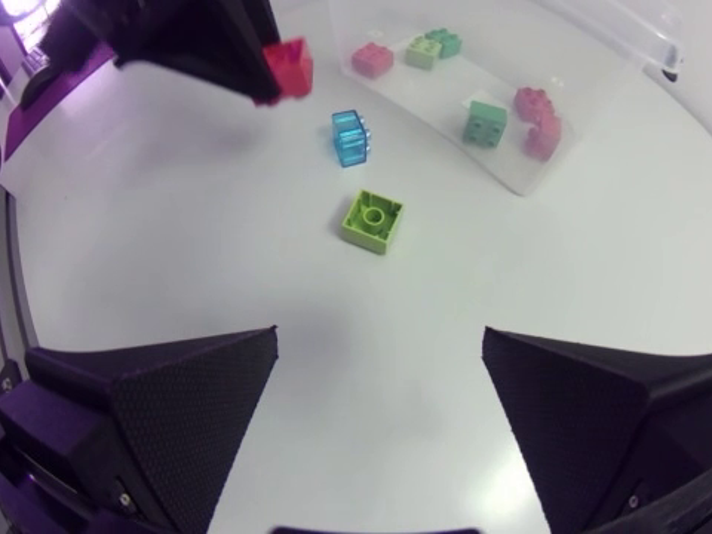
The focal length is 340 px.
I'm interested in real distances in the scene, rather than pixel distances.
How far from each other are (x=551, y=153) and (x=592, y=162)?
130 mm

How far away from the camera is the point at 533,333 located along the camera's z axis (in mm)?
204

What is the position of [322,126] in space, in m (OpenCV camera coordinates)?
(-0.031, -0.122, 0.277)

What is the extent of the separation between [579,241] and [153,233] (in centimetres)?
34.7

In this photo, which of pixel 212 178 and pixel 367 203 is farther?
pixel 212 178

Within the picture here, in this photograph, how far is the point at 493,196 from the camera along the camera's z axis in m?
0.25

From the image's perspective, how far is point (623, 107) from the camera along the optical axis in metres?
0.30

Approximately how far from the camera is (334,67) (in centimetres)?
31.3

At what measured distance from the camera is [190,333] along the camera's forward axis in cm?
21.1

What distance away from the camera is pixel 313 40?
1.108ft

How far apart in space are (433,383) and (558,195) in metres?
0.19

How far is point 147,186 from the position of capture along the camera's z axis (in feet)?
0.86

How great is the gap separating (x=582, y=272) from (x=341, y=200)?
19.5cm

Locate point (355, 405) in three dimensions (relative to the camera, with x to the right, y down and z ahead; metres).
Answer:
(-0.002, 0.084, 0.192)

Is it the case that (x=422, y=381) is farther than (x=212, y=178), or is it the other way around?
(x=212, y=178)

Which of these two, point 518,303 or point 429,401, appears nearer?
point 429,401

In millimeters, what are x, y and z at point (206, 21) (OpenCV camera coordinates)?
(-55, -85, 88)

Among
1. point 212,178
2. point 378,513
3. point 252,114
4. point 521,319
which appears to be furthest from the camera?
point 252,114

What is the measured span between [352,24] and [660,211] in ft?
1.17

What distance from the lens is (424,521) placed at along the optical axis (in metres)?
0.16

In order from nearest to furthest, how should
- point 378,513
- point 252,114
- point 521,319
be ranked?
point 378,513, point 521,319, point 252,114

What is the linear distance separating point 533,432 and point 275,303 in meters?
0.18

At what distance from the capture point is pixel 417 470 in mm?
175
